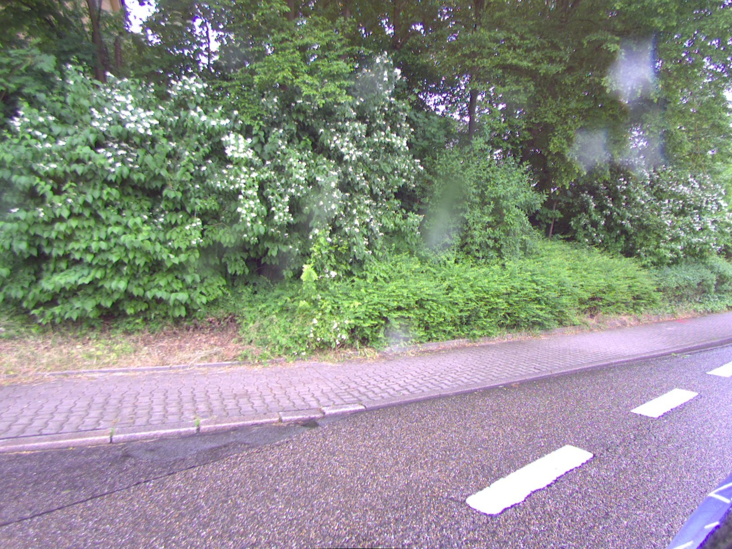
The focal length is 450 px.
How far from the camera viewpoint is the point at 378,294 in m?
7.27

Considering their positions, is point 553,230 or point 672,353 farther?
point 553,230

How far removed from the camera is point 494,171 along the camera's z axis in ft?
31.5

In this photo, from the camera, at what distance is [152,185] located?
6335 mm

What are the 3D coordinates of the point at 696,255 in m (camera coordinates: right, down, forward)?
(9.93, -0.54, 13.80)

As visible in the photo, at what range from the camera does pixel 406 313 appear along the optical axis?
777cm

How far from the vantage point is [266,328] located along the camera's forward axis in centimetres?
666

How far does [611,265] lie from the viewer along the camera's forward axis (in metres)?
11.3

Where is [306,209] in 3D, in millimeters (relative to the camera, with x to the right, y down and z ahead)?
(-903, -950, 6853)

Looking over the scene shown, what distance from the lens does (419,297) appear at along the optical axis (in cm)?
749

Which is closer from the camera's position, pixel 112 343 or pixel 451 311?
pixel 112 343

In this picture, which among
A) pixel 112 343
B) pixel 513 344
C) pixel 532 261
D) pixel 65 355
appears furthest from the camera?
pixel 532 261

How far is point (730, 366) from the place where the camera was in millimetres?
7165

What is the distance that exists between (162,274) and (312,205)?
2.35m

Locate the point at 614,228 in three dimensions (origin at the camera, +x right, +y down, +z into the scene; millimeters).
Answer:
(7393, -1317, 13605)

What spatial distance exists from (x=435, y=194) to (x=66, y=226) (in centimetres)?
637

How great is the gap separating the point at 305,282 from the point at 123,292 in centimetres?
250

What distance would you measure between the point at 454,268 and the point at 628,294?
556 cm

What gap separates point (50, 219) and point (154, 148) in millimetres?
1579

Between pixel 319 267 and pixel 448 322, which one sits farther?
pixel 448 322

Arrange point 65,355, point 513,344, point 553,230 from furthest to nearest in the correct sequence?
point 553,230
point 513,344
point 65,355

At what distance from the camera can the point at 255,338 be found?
6.62m

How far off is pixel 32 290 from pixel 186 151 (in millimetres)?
2729
